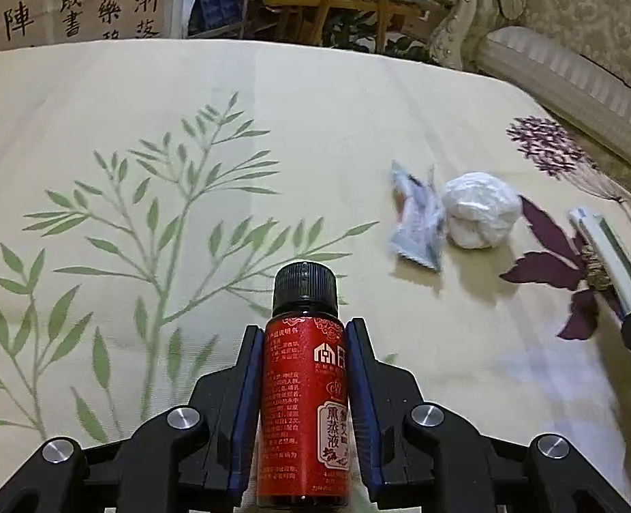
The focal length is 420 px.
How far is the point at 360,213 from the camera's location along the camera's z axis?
8.66 inches

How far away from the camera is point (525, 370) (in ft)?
0.56

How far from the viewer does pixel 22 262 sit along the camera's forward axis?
0.16m

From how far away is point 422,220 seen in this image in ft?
0.66

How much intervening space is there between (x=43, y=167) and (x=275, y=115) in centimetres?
15.6

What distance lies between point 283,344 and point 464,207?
129 millimetres

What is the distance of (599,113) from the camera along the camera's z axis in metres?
1.20

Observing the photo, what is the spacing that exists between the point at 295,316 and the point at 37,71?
1.088ft

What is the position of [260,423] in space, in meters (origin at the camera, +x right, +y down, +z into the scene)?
(-0.014, 0.043, 0.100)

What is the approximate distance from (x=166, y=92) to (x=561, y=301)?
29.2 centimetres

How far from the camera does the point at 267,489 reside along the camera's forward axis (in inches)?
3.48

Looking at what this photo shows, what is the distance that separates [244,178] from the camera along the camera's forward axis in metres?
0.22

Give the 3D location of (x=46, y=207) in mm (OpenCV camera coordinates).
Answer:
(-137, -24, 181)

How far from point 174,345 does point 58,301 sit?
5.5 cm

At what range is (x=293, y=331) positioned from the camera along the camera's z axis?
0.11m

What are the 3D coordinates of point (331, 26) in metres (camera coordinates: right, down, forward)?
(0.055, -0.730, 1.187)

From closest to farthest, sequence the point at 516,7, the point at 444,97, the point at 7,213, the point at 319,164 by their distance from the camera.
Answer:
the point at 7,213, the point at 319,164, the point at 444,97, the point at 516,7

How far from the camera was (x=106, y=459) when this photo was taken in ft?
0.23

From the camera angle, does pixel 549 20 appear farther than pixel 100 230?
Yes

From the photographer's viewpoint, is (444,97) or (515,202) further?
(444,97)

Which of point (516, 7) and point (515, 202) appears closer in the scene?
point (515, 202)

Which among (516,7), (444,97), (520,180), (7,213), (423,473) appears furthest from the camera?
(516,7)

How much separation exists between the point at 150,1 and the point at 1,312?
927mm
